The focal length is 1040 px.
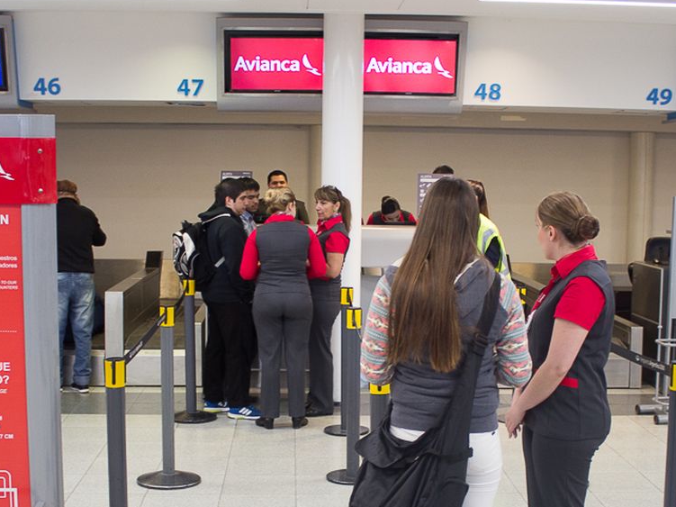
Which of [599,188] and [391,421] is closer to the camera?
[391,421]

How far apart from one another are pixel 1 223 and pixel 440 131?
904cm

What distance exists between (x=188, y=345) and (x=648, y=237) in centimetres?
723

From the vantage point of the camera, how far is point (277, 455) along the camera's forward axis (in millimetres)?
6556

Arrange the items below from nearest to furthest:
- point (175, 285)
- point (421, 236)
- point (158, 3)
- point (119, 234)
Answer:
point (421, 236) → point (158, 3) → point (175, 285) → point (119, 234)

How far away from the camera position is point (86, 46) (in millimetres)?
8078

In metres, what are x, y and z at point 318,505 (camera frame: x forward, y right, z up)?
(5.51, -0.11, -1.35)

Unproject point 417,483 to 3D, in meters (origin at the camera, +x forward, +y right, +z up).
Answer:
(3.06, 0.24, -0.68)

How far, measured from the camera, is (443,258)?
3088 millimetres

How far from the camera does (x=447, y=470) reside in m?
3.05

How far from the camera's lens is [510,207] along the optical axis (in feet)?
41.6

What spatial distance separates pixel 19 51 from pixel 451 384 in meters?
6.02

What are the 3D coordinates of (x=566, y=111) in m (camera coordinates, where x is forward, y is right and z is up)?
(8.58, 1.88, 1.17)

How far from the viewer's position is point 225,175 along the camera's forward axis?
939cm

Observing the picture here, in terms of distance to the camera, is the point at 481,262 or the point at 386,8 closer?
the point at 481,262

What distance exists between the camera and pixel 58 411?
4125 mm

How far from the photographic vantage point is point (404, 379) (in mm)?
3161

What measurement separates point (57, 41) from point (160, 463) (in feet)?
11.6

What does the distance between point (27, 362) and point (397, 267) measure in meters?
1.69

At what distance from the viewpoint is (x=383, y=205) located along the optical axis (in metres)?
10.0

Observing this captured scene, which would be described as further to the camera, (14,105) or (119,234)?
(119,234)

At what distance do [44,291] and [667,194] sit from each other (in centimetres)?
1023

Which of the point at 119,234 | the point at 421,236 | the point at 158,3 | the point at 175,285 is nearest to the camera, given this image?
the point at 421,236
